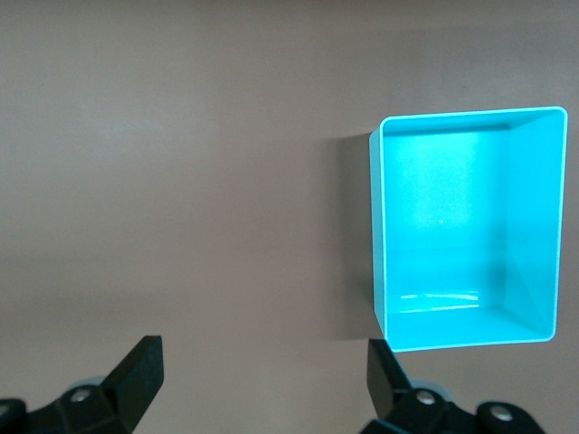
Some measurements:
Q: Measure how far the blue box at (534,226) and the spot at pixel (216,21) are from each other. Use cm. Return JSON.
A: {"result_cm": 55.0}
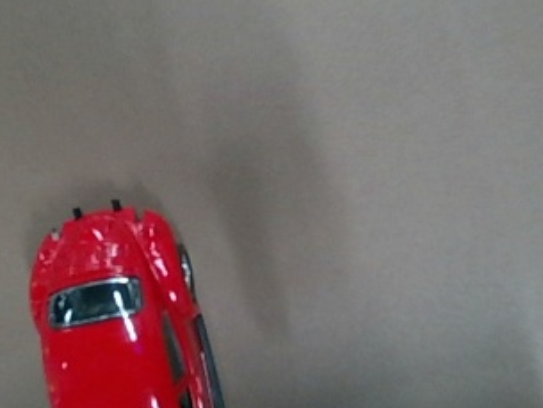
Q: Measure how far the toy at (136,382) and the spot at pixel (444,143) are from each other. Use cm. Return JSON.
A: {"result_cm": 10.0}
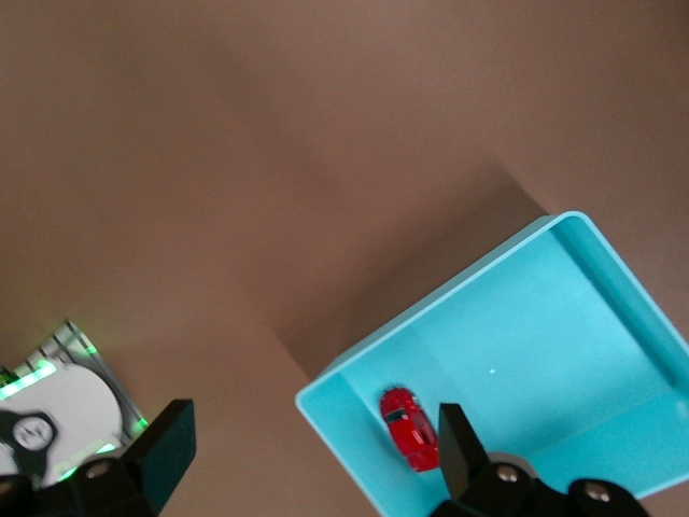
Q: Measure how far the box at (506,323) and the spot at pixel (97,43) are from each other. Use cm. Return JSON.
A: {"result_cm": 59.5}
